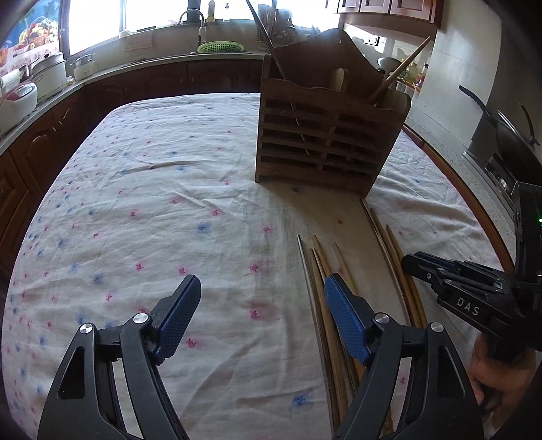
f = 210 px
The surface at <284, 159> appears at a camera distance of 0.214 m.
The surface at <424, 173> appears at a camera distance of 0.314 m.
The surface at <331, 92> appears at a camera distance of 0.149 m.
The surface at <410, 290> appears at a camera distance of 0.158 m.
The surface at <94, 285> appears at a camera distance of 0.130 m.
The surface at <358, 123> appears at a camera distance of 0.168 m.
